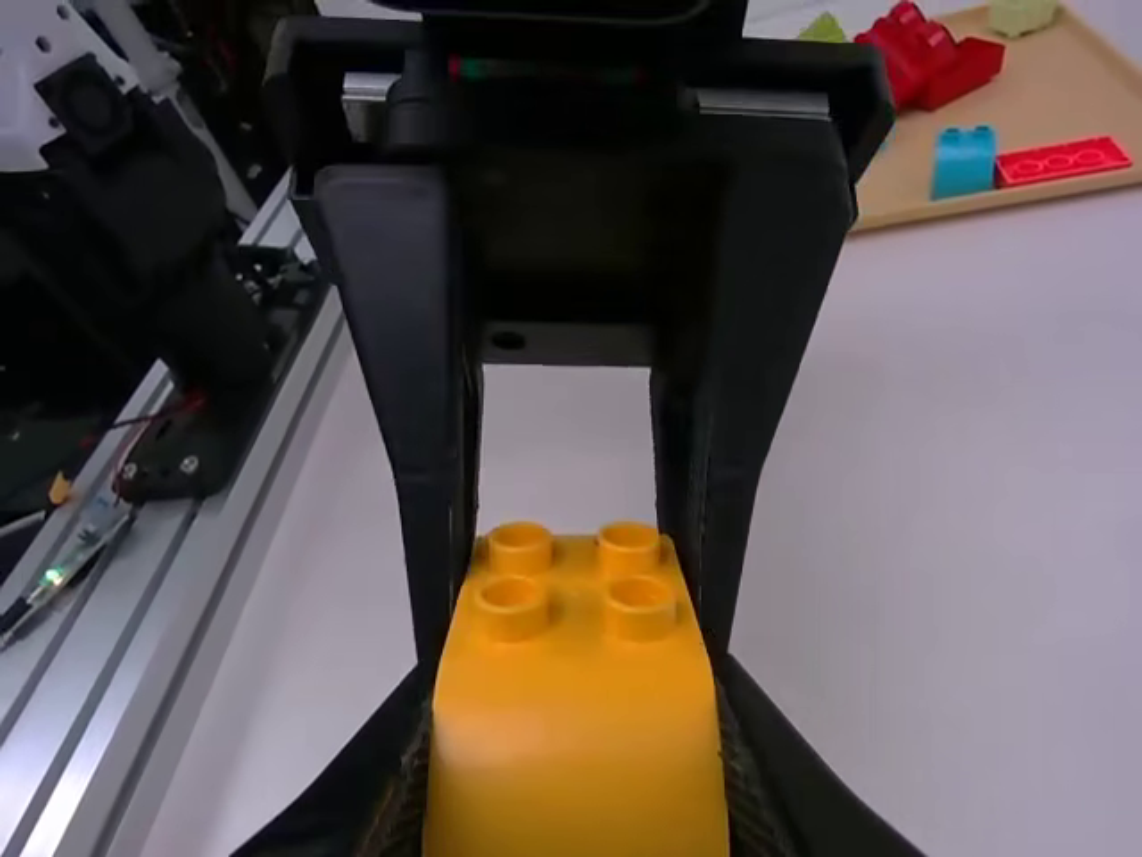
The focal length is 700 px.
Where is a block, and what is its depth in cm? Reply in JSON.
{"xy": [575, 759], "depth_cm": 7.4}
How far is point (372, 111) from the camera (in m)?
0.11
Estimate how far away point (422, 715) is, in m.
0.07
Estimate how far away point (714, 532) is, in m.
0.10
